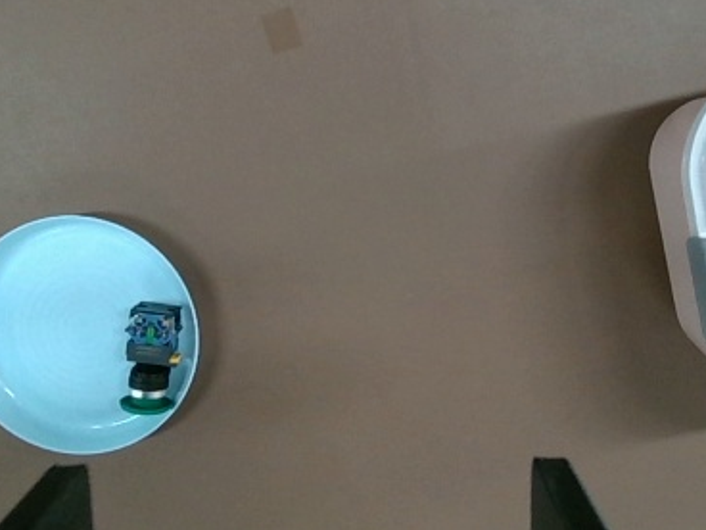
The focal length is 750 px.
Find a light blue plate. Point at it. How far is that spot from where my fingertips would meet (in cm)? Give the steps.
Where the fingertips would meet: pixel (316, 474), depth: about 16.4 cm
Light blue plate: pixel (52, 290), depth: about 56.8 cm
Ahead = object depth - fingertip depth = 56.8 - 16.4 = 40.4 cm
Right of the fingertips: about -22.7 cm
Down from the fingertips: about 1.3 cm
Straight-line distance = sqrt(ahead^2 + right^2 + down^2) = sqrt(40.4^2 + (-22.7)^2 + 1.3^2) = 46.4 cm
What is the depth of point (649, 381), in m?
0.57
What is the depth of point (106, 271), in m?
0.56
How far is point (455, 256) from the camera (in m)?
0.56
